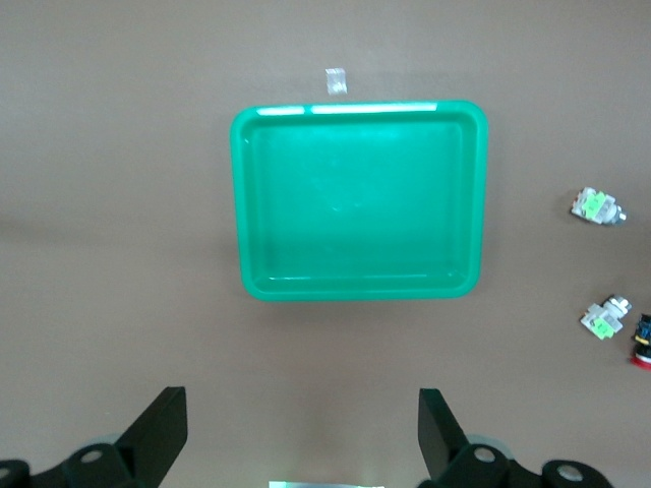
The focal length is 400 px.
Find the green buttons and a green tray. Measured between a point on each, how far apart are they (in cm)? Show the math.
Green buttons: pixel (597, 206), depth ≈ 53.9 cm
Green tray: pixel (356, 198), depth ≈ 55.7 cm
Gap across the image ≈ 33.2 cm
Depth gap = 55.7 − 53.9 = 1.8 cm
Total distance = √(gap across the image² + depth gap²) = √(33.2² + 1.8²) = 33.2 cm
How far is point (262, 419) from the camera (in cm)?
65.7
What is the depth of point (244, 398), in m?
0.65
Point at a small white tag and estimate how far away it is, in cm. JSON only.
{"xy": [335, 80], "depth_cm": 51.8}
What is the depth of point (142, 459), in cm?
11.6
